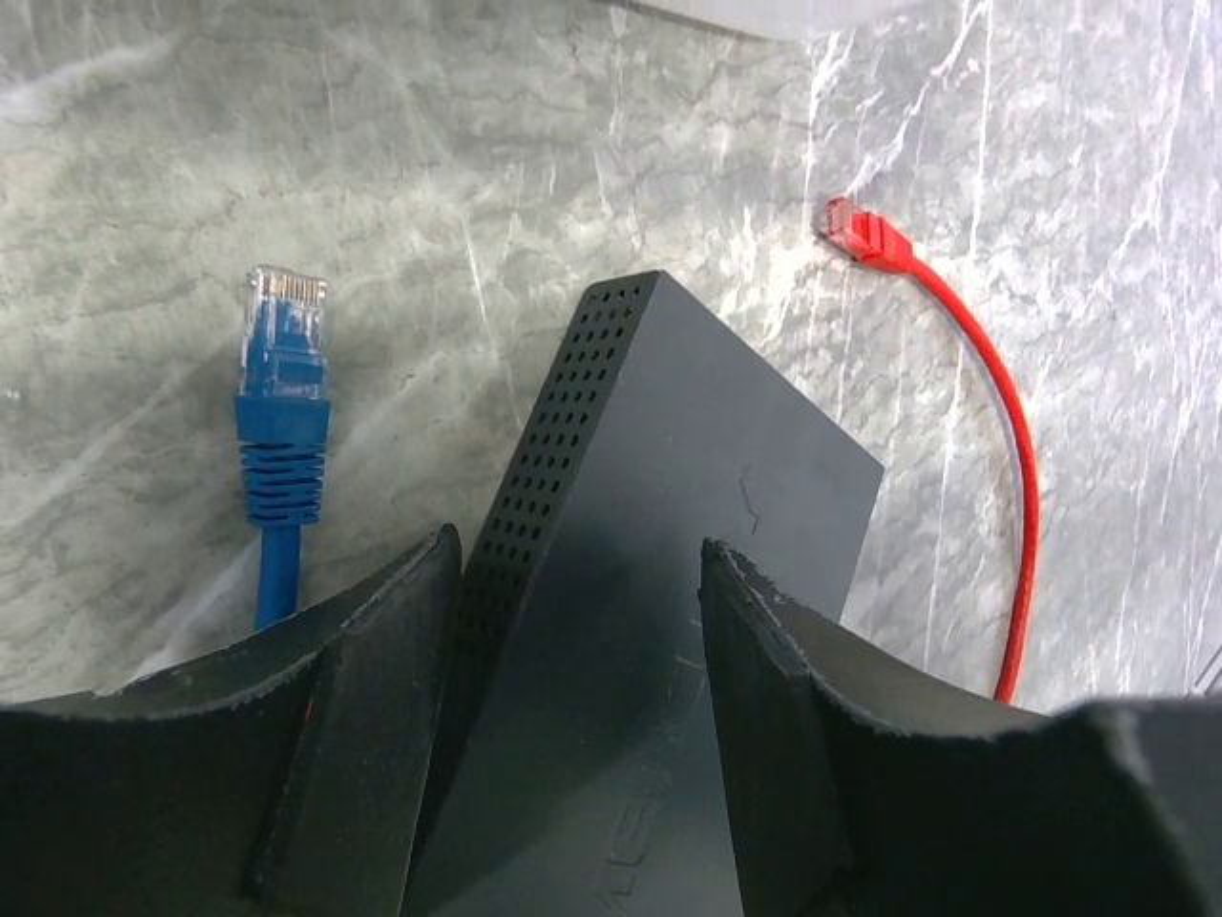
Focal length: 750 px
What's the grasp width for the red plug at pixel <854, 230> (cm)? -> Roughly 1.6 cm.
